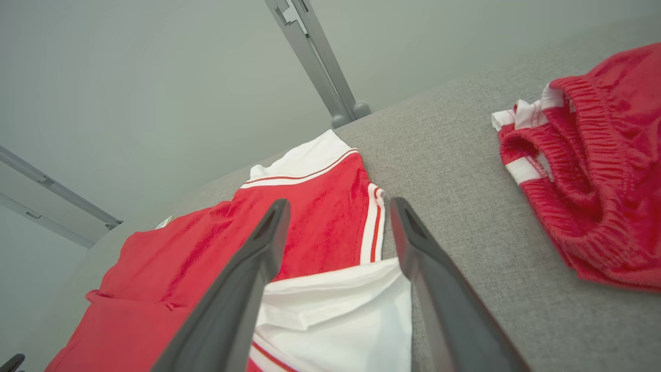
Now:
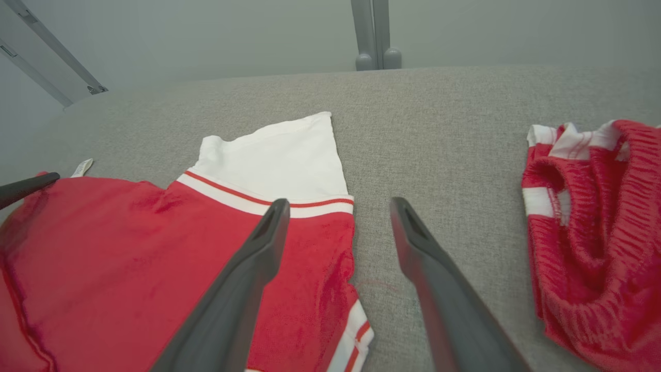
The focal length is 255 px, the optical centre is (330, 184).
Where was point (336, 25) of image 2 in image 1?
[306, 101]
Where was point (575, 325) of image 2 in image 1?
[596, 254]
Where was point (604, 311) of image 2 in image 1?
[611, 230]
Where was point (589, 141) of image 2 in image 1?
[541, 107]
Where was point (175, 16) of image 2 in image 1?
[172, 139]
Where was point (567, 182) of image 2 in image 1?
[536, 144]
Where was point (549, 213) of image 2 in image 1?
[536, 175]
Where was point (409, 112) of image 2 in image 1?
[388, 143]
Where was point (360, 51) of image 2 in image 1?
[333, 114]
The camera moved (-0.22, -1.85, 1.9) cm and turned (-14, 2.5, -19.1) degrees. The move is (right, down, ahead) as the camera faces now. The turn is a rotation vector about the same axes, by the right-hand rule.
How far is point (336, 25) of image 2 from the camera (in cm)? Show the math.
Match in image 1: (306, 101)
Lens distortion: small
With the camera's turn undone = (306, 101) rotated by (14, -2.5, 19.1) degrees = (335, 19)
Shift in y = 19 − 25 = -6 px, too small to triangulate
Depth by eye ≈ 50.2 cm
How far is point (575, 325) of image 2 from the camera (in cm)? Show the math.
Match in image 1: (596, 254)
Lens distortion: too large to triangulate
Depth by eye ≈ 9.7 cm
